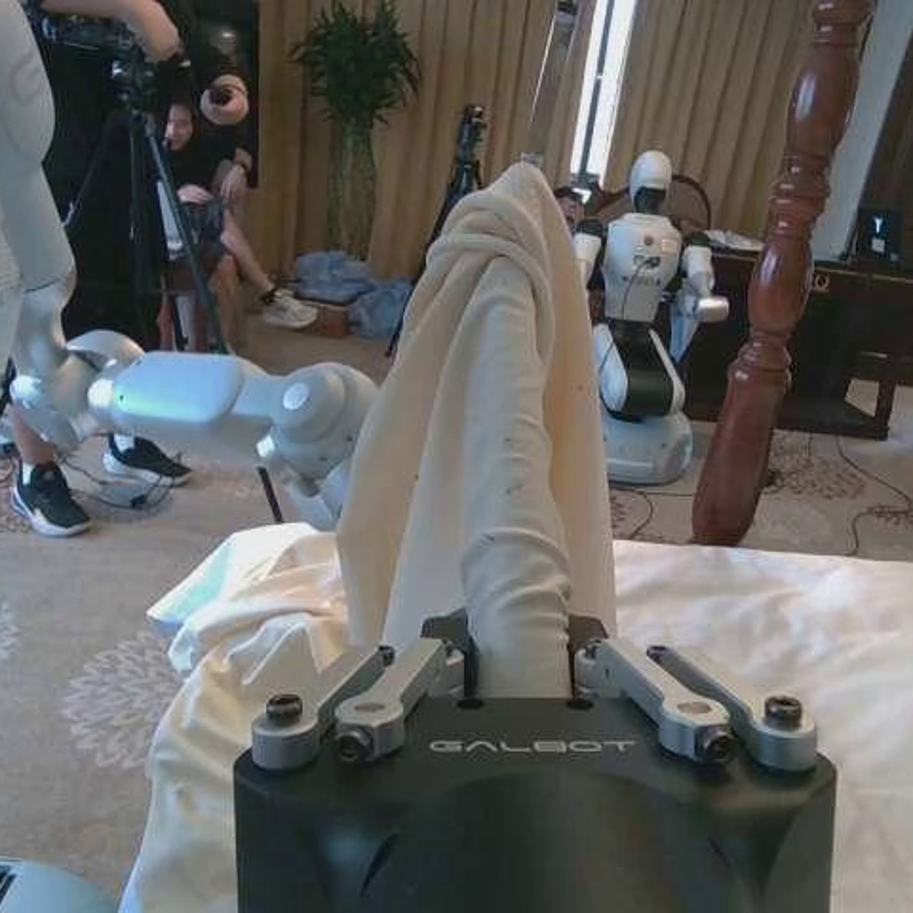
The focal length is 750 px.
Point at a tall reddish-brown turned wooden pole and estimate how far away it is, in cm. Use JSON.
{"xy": [735, 466], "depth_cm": 111.8}
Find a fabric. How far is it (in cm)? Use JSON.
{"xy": [710, 75], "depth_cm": 485.6}
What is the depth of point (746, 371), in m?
1.084
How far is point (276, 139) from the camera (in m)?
4.619
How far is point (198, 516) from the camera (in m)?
2.125
